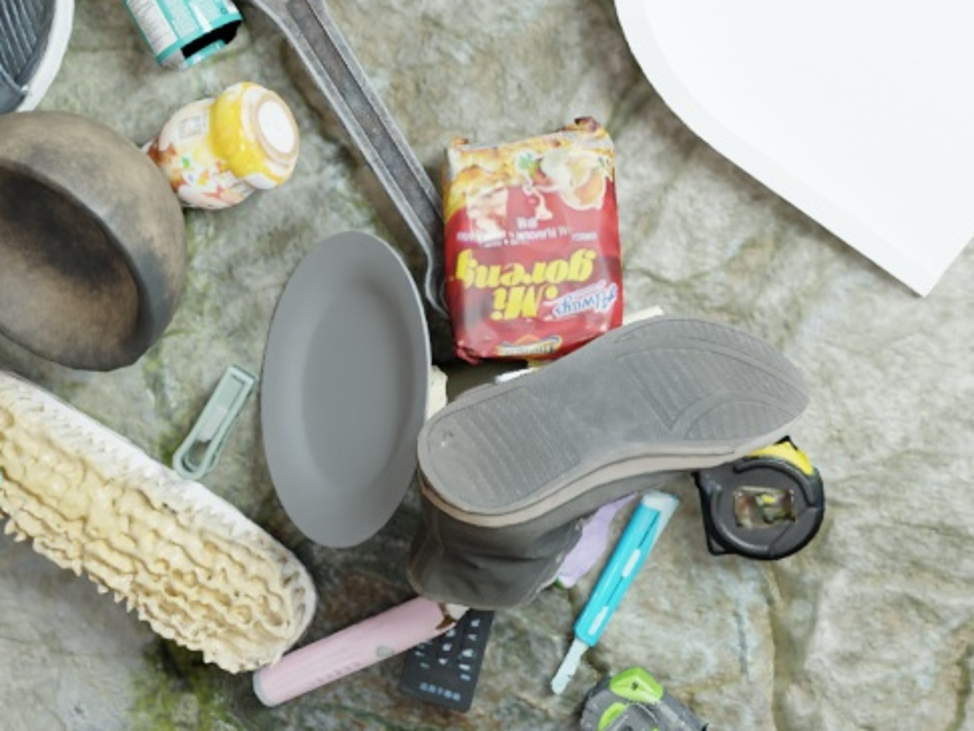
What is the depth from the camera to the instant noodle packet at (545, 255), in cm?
102.7
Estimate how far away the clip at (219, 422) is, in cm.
111.5
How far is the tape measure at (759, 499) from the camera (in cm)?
103.9
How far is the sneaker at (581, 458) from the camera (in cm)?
100.3
